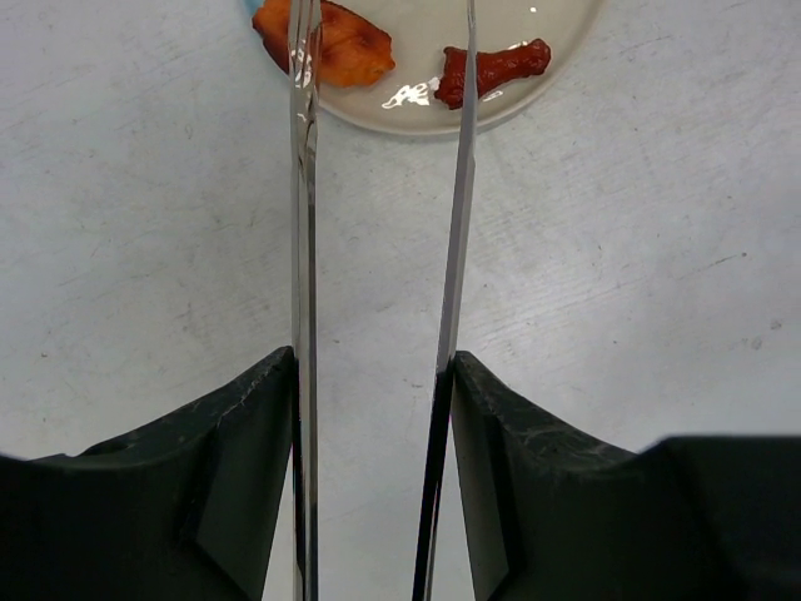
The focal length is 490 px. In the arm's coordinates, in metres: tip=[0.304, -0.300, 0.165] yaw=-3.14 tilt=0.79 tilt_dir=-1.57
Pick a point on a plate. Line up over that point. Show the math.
Plate: pixel (398, 105)
Going straight down, the gripper lands at: (383, 308)
Gap right in the picture: about 0.009 m
Gap up in the picture: about 0.116 m
Picture right, in the arm's axes = (cos(yaw), sin(yaw)) = (cos(-3.14), sin(-3.14)) = (-1.000, -0.002)
Picture up, in the arm's axes = (-sin(yaw), cos(yaw)) = (0.002, -1.000)
Move = gap right * picture right + gap up * picture up = 0.009 * (-1.000, -0.002) + 0.116 * (0.002, -1.000) = (-0.009, -0.116) m
Target = tip + move = (0.304, -0.300) + (-0.009, -0.116) = (0.295, -0.416) m
Distance to move = sqrt((-0.009)^2 + (-0.116)^2) = 0.116 m
Lined up to begin with (within 0.02 m)? 0.116 >= 0.02, so no
